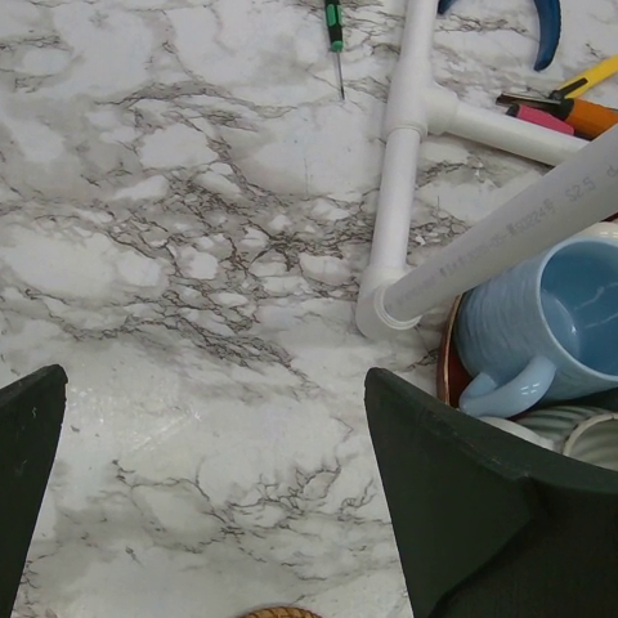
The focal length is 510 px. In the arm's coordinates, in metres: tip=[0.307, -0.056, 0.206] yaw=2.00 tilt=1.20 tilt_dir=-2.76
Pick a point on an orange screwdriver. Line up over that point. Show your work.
Orange screwdriver: pixel (591, 119)
Where the gripper would land: (187, 436)
Offset right in the image ≈ 0.330 m
Offset up in the image ≈ 0.260 m
Image right, in the arm's axes = (cos(yaw), sin(yaw)) = (cos(2.00), sin(2.00)) = (-0.416, 0.909)
Image up, in the arm's axes = (-sin(yaw), cos(yaw)) = (-0.909, -0.416)
Move = offset right · image right + offset up · image up = 0.330 · (-0.416, 0.909) + 0.260 · (-0.909, -0.416) = (-0.374, 0.192) m
Goal = tip + move = (0.307, -0.056) + (-0.374, 0.192) = (-0.067, 0.136) m
Distance to move = √((-0.374)² + 0.192²) = 0.420 m
Lined up to begin with (within 0.02 m)? 0.420 ≥ 0.02, so no
